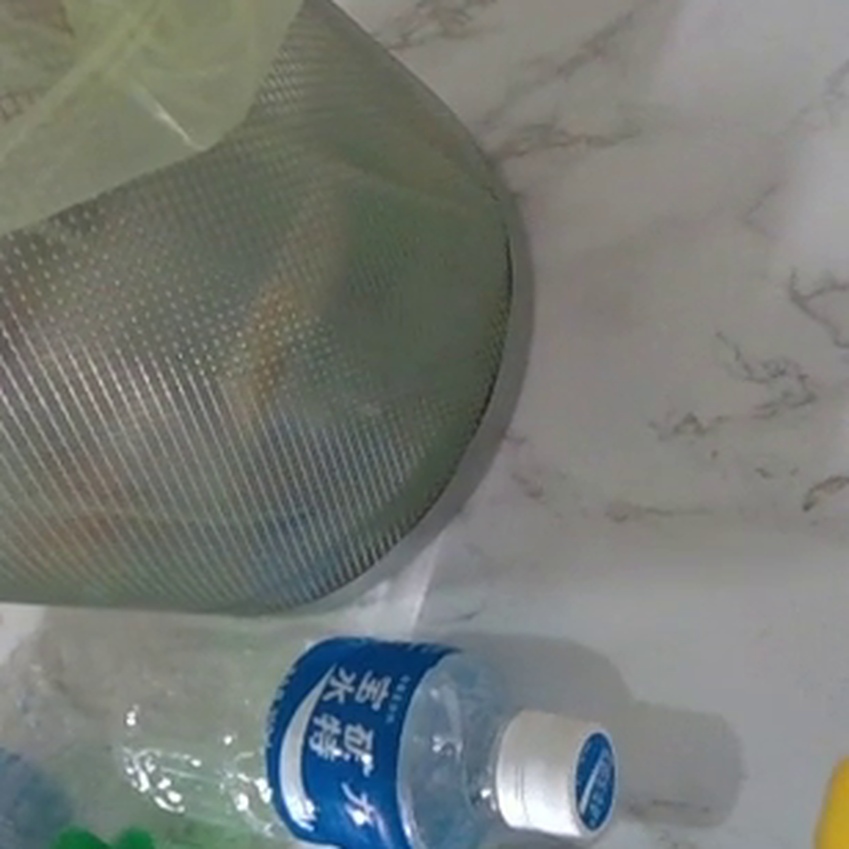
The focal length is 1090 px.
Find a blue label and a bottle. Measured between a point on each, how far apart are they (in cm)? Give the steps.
Blue label: pixel (343, 704), depth ≈ 30.4 cm
Bottle: pixel (379, 751), depth ≈ 28.9 cm
Offset in the image plane ≈ 1.2 cm
Depth offset = 30.4 - 28.9 = 1.5 cm
Straight-line distance = √(offset in the image plane² + depth offset²) = √(1.2² + 1.5²) = 1.9 cm
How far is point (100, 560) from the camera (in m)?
0.293
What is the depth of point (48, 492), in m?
0.256
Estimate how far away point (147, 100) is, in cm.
21.8
